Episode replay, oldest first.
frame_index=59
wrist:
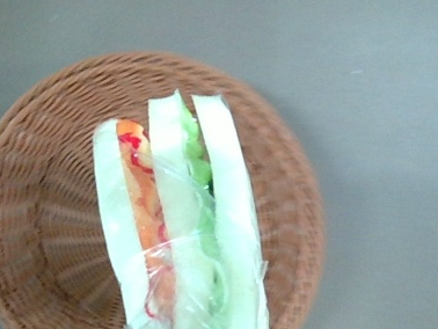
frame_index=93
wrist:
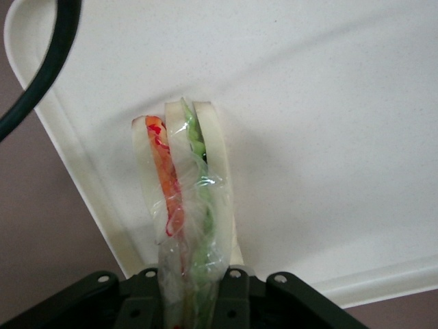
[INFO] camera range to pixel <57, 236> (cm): 21
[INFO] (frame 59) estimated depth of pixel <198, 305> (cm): 12
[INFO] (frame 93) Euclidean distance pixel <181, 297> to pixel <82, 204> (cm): 13
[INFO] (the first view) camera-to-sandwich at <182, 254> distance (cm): 13
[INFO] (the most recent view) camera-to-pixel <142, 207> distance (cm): 19
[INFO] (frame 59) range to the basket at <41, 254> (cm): 42
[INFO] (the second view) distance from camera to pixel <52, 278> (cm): 22
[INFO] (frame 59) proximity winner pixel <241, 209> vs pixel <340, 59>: pixel <241, 209>
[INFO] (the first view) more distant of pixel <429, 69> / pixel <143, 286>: pixel <429, 69>
